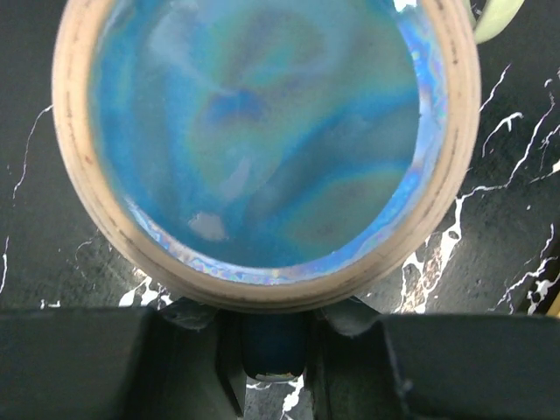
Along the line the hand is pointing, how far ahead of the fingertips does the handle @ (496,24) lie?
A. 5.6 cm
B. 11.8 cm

A

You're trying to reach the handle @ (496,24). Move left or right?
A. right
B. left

A

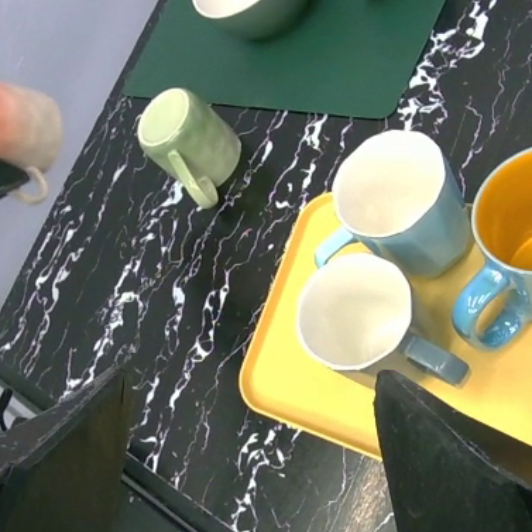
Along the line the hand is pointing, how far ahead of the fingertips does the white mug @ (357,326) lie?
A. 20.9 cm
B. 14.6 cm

B

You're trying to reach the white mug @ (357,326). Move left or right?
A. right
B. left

A

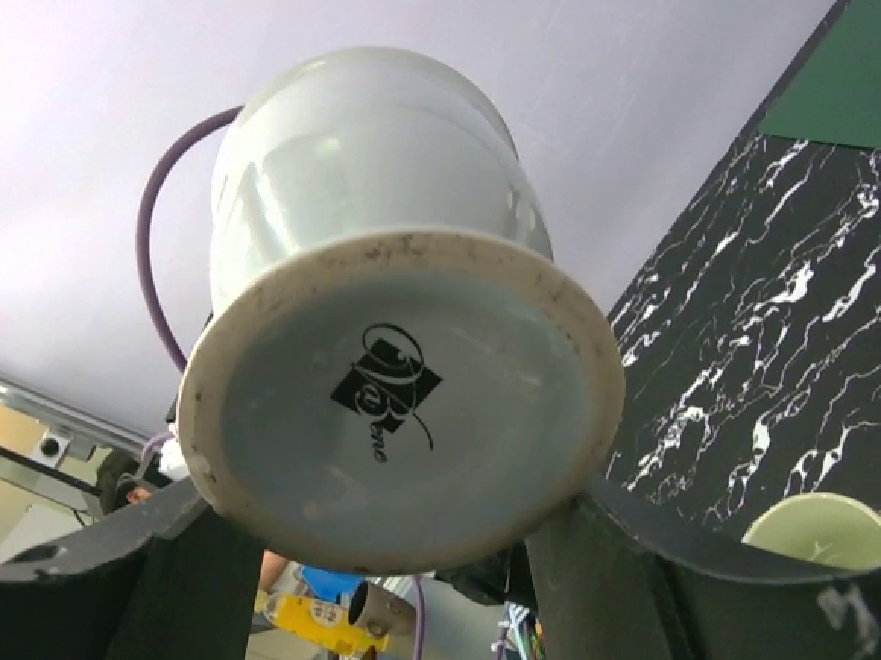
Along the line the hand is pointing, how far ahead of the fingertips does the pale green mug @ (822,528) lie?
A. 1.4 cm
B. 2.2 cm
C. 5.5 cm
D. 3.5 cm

C

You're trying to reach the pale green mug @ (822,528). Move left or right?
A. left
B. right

B

